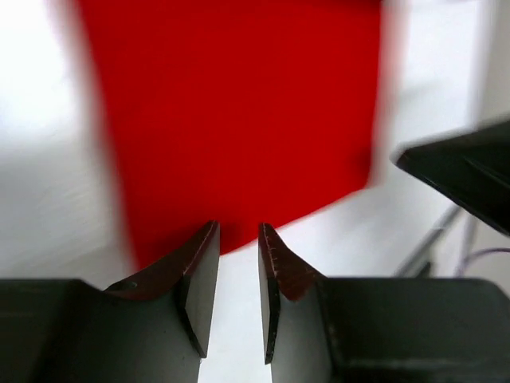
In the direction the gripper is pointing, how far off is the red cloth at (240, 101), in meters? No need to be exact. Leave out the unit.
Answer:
0.06
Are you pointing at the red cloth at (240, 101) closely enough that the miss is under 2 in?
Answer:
yep
